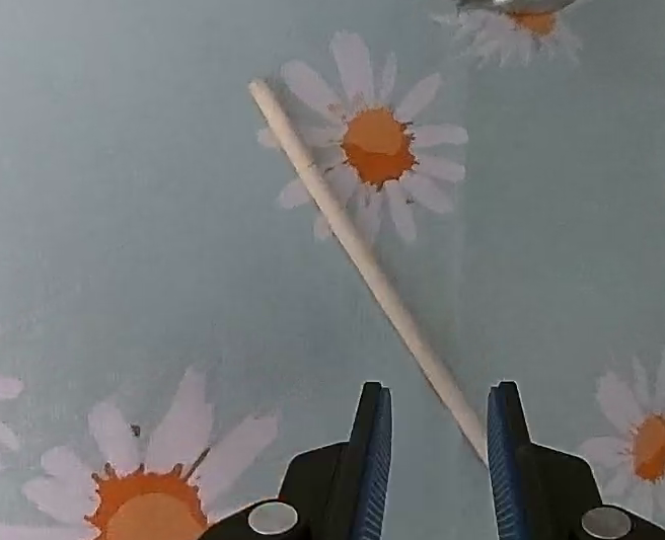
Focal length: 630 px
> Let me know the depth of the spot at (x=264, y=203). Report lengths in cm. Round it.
Roughly 14 cm.
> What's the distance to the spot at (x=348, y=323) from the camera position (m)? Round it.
Roughly 0.14 m.
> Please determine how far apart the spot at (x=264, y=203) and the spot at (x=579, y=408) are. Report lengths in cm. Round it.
Roughly 11 cm.
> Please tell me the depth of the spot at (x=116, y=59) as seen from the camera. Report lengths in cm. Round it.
Roughly 13 cm.
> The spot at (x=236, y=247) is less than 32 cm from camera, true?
Yes.
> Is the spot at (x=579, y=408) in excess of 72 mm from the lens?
Yes.
